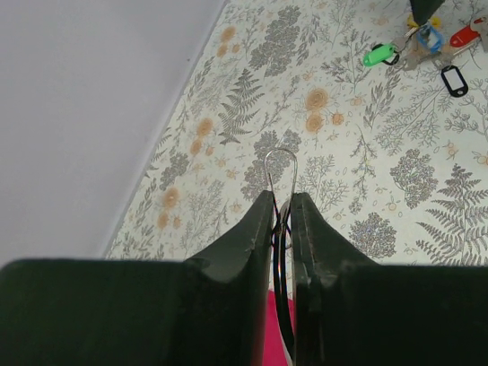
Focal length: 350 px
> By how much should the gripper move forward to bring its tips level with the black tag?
Around 275 millimetres.
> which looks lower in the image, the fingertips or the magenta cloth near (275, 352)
The magenta cloth near (275, 352).
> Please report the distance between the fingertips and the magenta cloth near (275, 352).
Around 348 millimetres.
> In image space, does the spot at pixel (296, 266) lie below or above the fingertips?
Below.
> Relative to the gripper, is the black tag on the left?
No.
